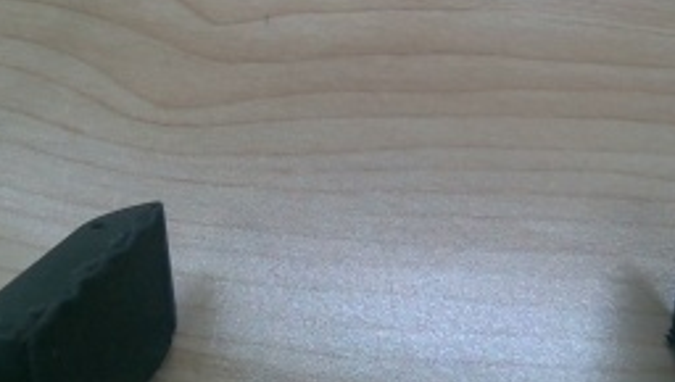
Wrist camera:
How distant is the spot at 3,25 from the spot at 286,143? Measure in inches.
Answer: Roughly 3.0 inches.
Give me the depth of the spot at 146,280. Measure in inches.
Answer: Roughly 3.2 inches.
Which one's further back, the spot at 288,25 or the spot at 576,296?
Answer: The spot at 288,25.
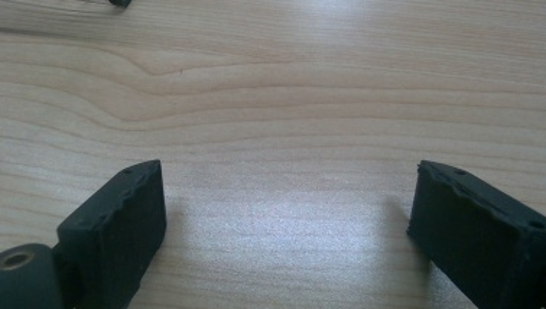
How distant is the spot at 319,44 from the spot at 345,273? Measure in inches.
Answer: Roughly 4.0 inches.
Give me the depth of the spot at 129,293. Measure in inches.
Answer: Roughly 2.8 inches.
Which one's further back, the spot at 345,273 or the spot at 317,146?
Answer: The spot at 317,146.
